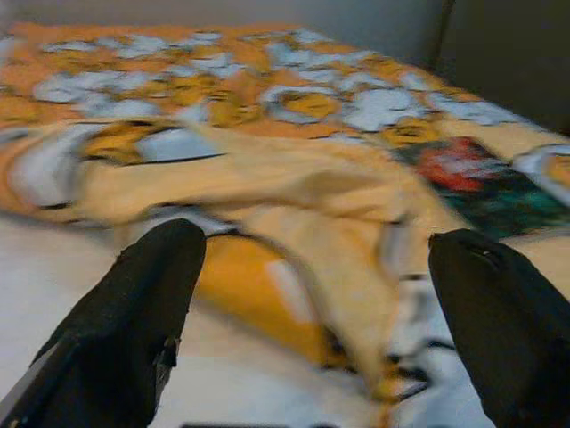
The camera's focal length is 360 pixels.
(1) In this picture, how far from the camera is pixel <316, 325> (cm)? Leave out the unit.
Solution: 23.6
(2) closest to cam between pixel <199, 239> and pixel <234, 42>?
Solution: pixel <199, 239>
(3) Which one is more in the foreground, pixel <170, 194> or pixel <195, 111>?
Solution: pixel <170, 194>
